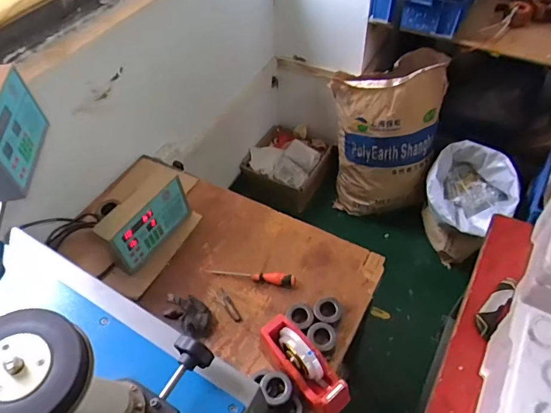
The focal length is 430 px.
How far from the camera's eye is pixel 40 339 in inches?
19.11

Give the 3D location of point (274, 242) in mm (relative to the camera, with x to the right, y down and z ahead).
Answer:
(-3, 89, 1067)

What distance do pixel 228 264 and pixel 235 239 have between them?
71mm

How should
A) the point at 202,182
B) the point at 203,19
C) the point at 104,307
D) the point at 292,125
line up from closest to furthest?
the point at 104,307, the point at 202,182, the point at 203,19, the point at 292,125

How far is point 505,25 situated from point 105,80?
4.036 feet

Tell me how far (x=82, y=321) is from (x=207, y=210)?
0.470 meters

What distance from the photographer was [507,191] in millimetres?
1502

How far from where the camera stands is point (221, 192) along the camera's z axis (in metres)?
1.148

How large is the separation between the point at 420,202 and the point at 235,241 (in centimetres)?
92.2

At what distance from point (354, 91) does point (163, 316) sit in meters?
0.975

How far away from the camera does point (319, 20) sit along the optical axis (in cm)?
157.8

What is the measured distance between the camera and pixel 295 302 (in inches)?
38.24

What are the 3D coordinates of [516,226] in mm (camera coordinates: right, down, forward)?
(561, 46, 993)

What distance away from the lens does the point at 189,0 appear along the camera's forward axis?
4.202 ft

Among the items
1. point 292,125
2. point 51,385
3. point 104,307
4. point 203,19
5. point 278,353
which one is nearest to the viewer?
point 51,385

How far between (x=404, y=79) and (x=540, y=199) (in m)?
0.657

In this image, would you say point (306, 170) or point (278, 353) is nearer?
point (278, 353)

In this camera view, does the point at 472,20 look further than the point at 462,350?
Yes

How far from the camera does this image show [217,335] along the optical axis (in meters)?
0.930

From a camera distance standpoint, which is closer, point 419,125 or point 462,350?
point 462,350

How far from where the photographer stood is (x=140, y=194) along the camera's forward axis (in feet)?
3.256

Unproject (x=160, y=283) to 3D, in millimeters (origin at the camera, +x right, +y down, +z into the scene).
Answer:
(-273, 182, 1013)

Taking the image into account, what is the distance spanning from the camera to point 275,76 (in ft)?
6.021
